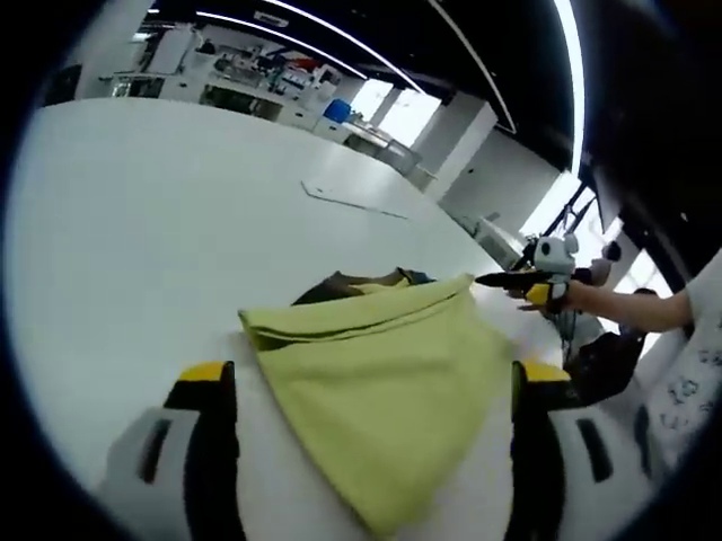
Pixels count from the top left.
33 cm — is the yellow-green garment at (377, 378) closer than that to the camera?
yes
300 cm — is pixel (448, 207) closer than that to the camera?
no
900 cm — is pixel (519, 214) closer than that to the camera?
yes
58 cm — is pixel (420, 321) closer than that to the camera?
yes
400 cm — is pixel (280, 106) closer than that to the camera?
yes
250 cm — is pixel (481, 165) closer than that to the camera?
no
